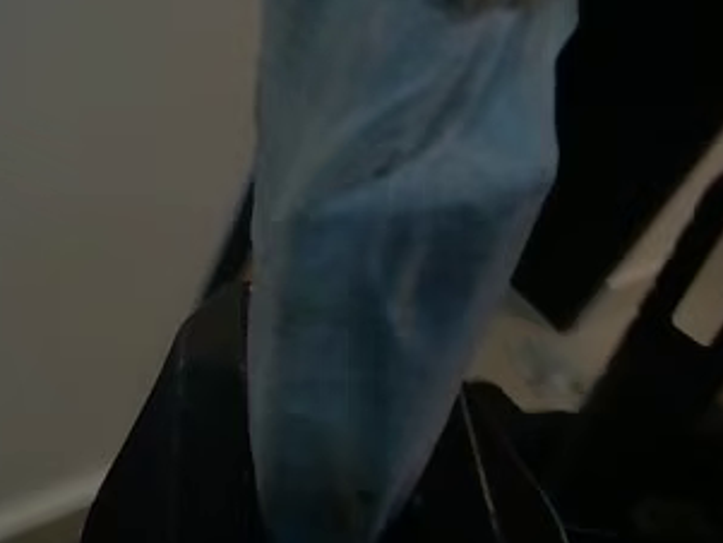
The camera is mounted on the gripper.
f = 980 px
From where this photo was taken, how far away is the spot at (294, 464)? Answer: 0.064 m
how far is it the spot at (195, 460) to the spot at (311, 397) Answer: 0.013 m
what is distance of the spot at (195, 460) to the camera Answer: 0.069 m
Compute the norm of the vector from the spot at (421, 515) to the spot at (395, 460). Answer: 0.009 m
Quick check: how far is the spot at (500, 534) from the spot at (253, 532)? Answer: 0.017 m
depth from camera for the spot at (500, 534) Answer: 0.071 m
